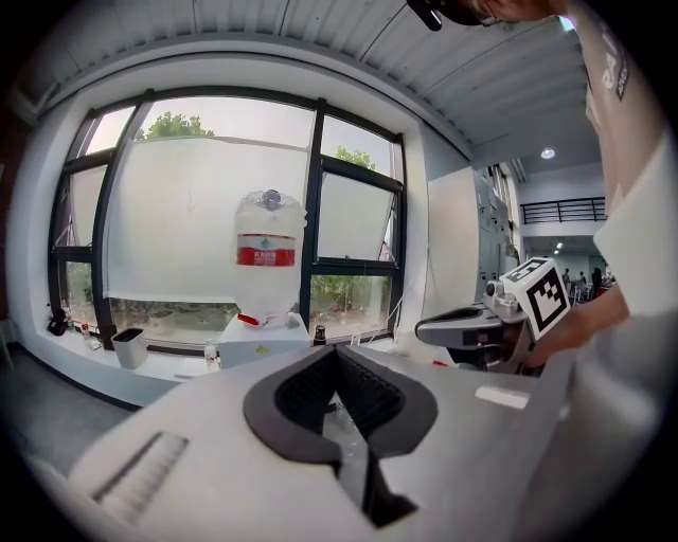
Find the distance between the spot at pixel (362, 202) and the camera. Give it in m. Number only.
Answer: 1.39
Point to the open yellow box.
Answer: no open yellow box in this image
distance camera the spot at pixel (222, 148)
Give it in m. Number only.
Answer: 0.89
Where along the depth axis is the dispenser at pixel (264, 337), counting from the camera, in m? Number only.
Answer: 0.48
